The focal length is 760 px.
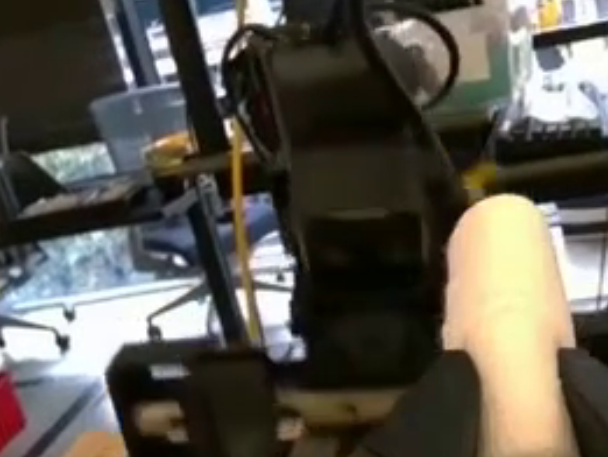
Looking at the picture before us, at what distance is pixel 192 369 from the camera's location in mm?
263

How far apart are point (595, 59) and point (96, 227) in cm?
218.6

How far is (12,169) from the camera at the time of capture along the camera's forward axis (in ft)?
7.463

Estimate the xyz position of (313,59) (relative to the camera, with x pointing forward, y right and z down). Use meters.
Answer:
(0.301, 0.005, -0.066)

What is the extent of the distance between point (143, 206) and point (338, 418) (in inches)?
72.69

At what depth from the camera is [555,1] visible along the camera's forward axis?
308.1cm

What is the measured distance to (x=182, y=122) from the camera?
3.206 m

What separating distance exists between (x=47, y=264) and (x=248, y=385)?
3.551 meters

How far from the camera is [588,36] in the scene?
10.113ft

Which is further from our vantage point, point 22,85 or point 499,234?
point 22,85

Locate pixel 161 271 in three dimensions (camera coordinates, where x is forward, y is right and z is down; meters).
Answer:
(3.434, -0.602, 0.192)

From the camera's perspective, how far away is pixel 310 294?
27.6cm

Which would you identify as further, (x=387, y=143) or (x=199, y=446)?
(x=387, y=143)

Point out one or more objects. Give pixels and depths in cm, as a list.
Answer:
- white roll (506,360): 9.5 cm

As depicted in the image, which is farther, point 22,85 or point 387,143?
point 22,85

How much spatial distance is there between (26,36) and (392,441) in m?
3.611

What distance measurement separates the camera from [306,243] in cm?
26.4

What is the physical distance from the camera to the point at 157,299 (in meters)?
3.518
